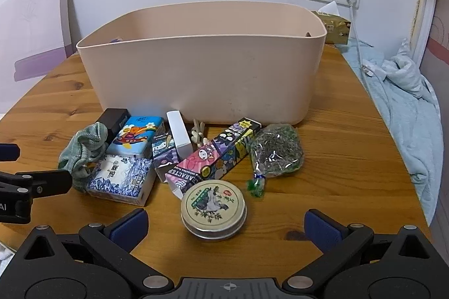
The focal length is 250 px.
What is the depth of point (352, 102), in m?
0.338
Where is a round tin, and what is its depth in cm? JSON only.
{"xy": [212, 205], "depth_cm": 19.5}
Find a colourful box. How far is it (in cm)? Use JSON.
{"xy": [216, 158], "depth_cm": 22.7}
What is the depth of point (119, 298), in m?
0.047
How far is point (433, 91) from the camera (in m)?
0.480
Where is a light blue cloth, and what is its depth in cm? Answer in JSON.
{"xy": [416, 130], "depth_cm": 41.7}
